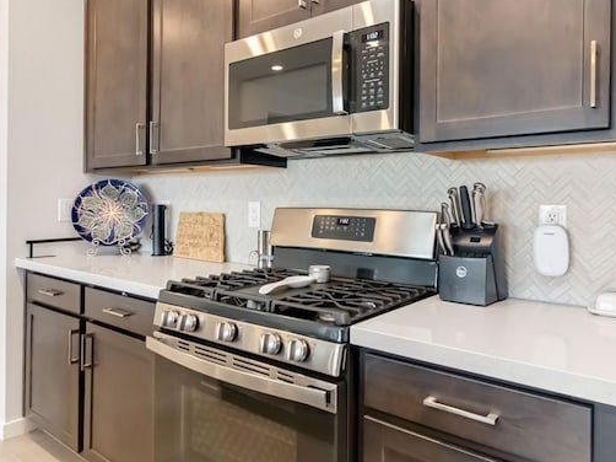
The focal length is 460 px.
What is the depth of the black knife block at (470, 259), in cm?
143.8
